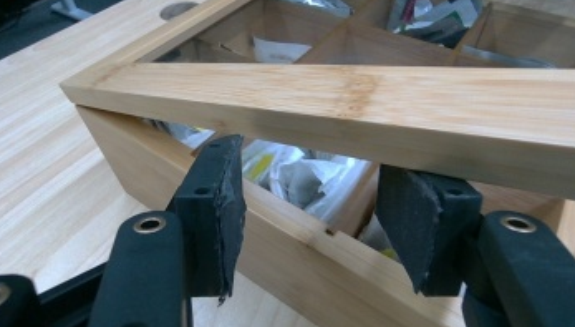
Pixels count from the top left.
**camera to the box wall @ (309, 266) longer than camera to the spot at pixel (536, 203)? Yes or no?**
No.

